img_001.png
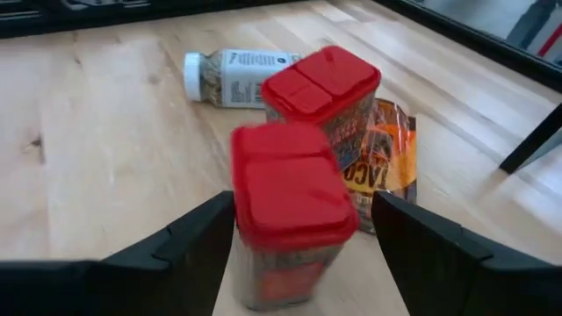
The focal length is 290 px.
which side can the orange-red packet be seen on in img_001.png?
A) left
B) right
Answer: B)
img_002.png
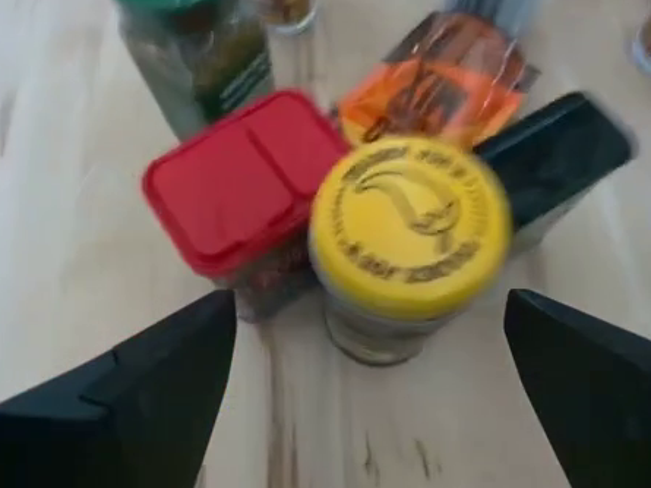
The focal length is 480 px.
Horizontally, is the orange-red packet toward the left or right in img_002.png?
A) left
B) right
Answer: B)
